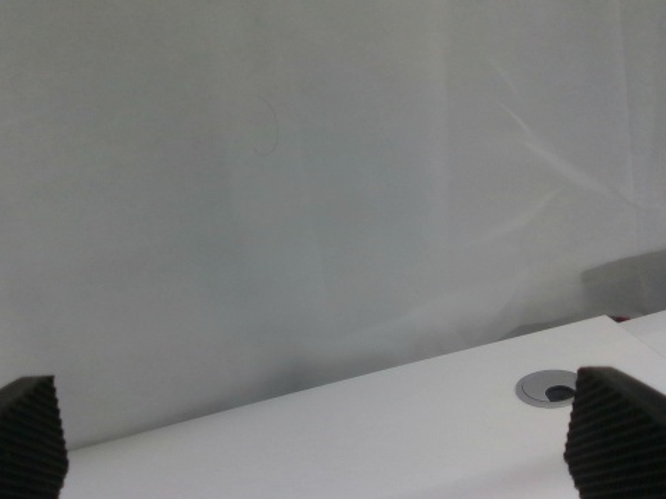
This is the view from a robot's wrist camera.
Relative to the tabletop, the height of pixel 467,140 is 20.0 centimeters.
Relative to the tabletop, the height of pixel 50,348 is 10.7 centimeters.
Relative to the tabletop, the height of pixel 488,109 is 22.4 centimeters.
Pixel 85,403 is 4.2 centimeters above the tabletop.
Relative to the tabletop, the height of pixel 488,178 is 15.8 centimeters.
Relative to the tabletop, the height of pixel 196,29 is 35.1 centimeters.
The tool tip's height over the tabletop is 22.2 centimeters.
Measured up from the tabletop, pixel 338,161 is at 21.2 centimeters.
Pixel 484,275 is 5.9 centimeters above the tabletop.
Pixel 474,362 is 0.0 centimeters above the tabletop.
